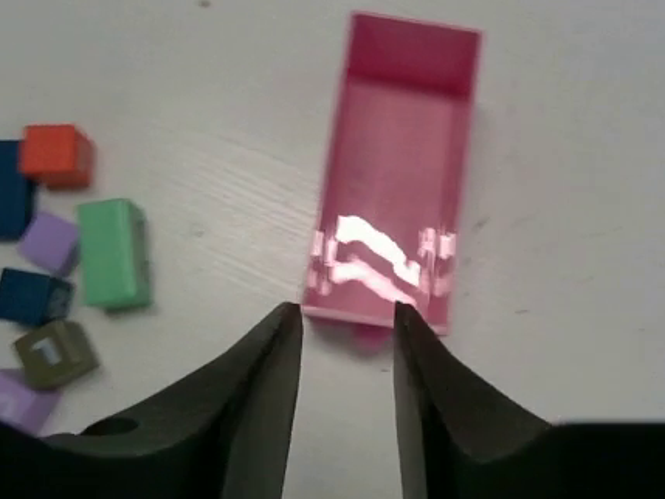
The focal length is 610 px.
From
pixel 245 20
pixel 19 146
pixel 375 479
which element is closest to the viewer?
pixel 375 479

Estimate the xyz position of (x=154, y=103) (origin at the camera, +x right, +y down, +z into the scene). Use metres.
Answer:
(-0.114, -0.094, 0.397)

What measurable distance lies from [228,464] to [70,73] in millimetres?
385

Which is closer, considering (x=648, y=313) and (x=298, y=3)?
(x=648, y=313)

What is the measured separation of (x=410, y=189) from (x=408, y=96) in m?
0.063

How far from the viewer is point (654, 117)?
39.0cm

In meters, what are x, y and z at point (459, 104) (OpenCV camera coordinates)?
(0.079, -0.090, 0.373)

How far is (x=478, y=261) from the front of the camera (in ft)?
1.225

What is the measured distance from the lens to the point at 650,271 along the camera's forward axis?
370 millimetres

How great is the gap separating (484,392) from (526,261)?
0.986 feet

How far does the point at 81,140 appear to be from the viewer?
14.55 inches

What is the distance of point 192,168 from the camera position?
38.8cm

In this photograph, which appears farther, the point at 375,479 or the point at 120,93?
the point at 120,93

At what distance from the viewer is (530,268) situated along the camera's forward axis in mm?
372

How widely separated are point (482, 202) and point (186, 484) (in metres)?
0.342

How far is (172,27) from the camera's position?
40.7cm

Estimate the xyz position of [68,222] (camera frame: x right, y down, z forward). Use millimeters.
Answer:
(-161, -17, 383)

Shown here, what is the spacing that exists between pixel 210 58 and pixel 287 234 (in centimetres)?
13.0

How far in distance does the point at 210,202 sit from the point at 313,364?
0.119 m

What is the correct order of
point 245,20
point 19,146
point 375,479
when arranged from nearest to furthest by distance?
point 375,479 < point 19,146 < point 245,20

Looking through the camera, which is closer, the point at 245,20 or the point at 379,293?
the point at 379,293

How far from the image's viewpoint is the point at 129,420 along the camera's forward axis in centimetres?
7.9

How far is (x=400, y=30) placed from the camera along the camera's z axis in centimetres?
33.6
